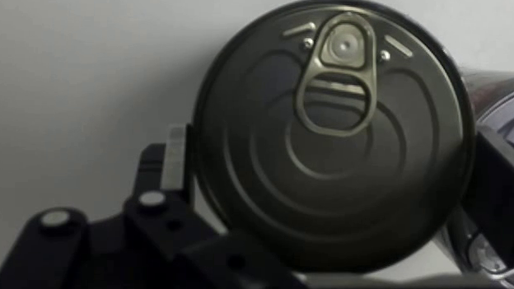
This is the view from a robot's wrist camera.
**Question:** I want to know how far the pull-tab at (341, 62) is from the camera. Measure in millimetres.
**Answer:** 146 millimetres

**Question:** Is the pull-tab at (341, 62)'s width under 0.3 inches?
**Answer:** nope

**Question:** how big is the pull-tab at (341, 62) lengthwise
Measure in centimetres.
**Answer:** 3.1 centimetres

